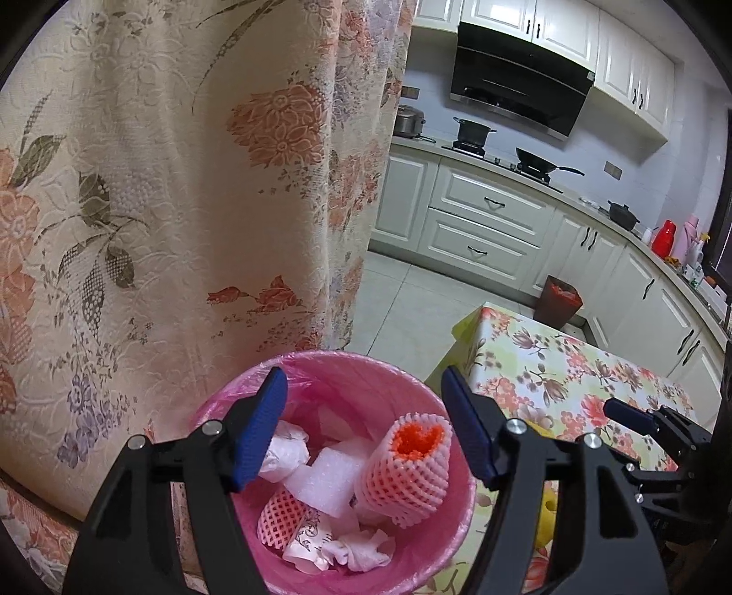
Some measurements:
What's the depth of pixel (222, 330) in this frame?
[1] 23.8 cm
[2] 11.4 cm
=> 1
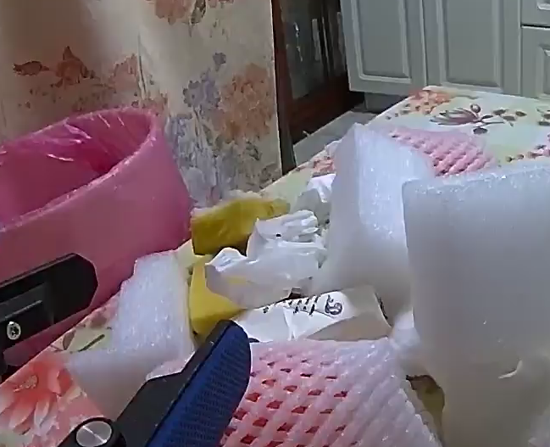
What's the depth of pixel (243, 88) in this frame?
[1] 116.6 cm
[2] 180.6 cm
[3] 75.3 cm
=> 3
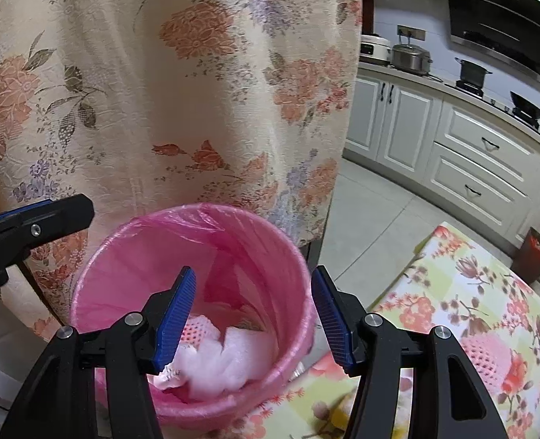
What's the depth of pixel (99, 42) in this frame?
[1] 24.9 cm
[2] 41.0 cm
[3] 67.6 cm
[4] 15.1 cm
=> 4
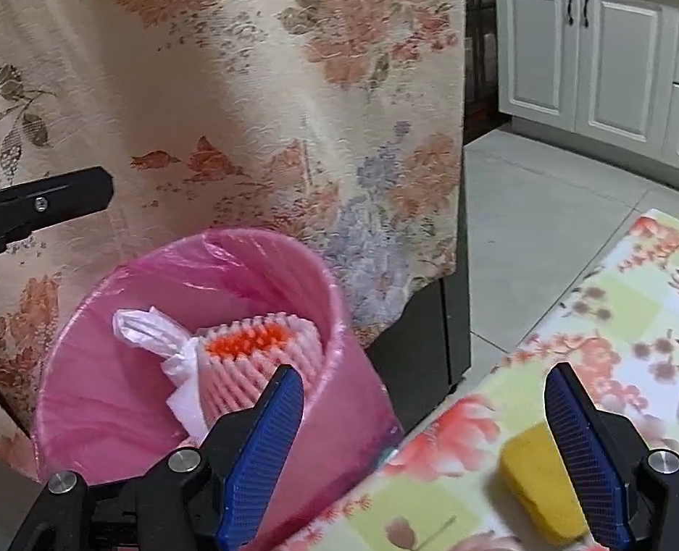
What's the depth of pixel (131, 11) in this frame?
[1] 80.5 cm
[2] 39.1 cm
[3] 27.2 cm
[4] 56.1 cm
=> 3
